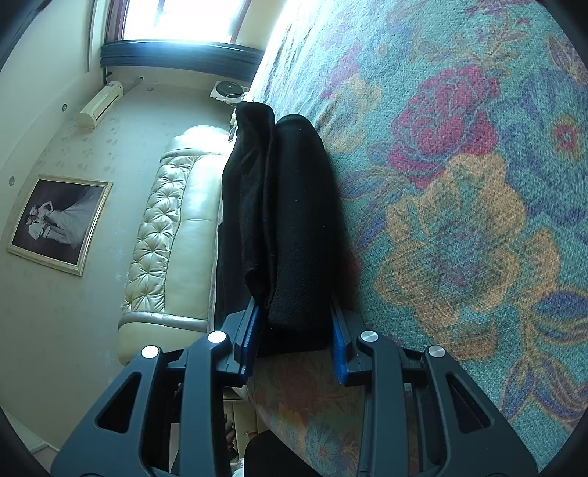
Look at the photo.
Locate a padded headboard with one point. Format: JSON
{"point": [173, 235]}
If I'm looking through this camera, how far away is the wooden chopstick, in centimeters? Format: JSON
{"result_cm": null}
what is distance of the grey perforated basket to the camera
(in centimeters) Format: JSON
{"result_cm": null}
Where in the image do you see a rounded folded roll, and how far from the camera (in centimeters)? Format: JSON
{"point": [301, 220], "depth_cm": 11.7}
